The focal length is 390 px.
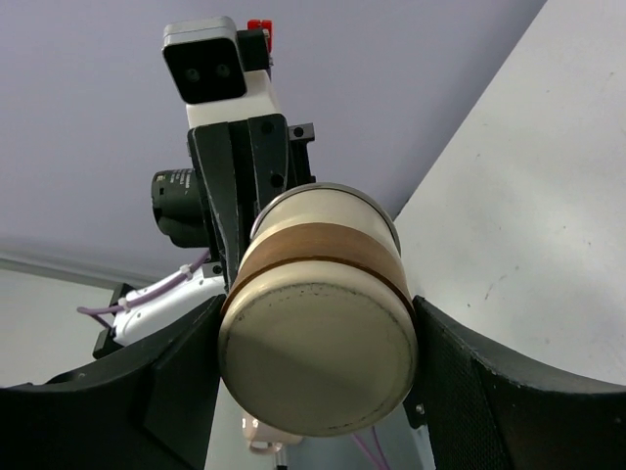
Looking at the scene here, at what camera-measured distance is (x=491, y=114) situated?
558 millimetres

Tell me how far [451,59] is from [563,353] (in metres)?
0.459

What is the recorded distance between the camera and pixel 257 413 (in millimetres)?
124

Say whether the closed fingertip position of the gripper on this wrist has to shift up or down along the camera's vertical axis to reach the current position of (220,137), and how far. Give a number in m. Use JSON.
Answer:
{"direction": "up", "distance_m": 0.076}

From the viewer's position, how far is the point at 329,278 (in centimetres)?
10.5

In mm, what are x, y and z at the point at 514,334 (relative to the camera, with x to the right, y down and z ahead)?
(223, 107, 437)

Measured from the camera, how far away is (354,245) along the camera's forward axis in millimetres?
123

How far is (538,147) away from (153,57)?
1.749ft

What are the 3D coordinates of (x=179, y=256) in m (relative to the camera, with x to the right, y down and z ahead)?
(-0.287, 0.030, 0.779)

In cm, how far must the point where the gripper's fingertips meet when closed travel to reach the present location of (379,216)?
4.1

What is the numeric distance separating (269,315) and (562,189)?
1.432 ft

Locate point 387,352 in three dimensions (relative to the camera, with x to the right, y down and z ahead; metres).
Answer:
(0.020, 0.033, 0.112)

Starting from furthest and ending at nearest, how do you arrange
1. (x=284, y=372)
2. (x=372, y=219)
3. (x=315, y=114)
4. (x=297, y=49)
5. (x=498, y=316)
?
1. (x=315, y=114)
2. (x=297, y=49)
3. (x=498, y=316)
4. (x=372, y=219)
5. (x=284, y=372)

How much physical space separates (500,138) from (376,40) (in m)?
0.232

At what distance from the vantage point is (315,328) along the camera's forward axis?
0.109m

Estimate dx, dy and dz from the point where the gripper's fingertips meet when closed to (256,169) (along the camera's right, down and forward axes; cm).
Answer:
(-3.4, -5.7, 6.1)

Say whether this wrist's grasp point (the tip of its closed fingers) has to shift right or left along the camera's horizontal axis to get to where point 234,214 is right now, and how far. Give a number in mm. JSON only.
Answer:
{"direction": "left", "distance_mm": 44}

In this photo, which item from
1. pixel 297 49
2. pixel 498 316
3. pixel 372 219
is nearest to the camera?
pixel 372 219

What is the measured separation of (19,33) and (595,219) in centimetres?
73.6

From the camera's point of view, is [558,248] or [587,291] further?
[558,248]

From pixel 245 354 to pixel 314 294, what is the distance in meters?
0.029

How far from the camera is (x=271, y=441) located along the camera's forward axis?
2.739 feet

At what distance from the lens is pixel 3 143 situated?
59.5 cm

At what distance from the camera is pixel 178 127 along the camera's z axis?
0.610 meters

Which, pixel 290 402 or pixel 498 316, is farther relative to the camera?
pixel 498 316

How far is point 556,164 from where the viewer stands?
0.443m
